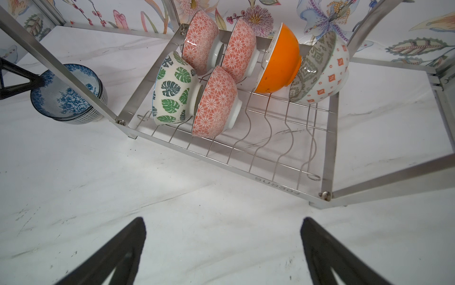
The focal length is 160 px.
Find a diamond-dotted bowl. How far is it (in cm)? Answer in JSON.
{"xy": [325, 73], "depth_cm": 23.1}
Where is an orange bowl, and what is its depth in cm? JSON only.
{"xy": [280, 62], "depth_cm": 25.1}
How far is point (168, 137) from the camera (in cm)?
33.9
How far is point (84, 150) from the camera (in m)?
0.34
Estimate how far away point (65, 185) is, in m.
0.31
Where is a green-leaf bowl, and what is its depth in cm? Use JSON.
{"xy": [172, 91], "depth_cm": 23.2}
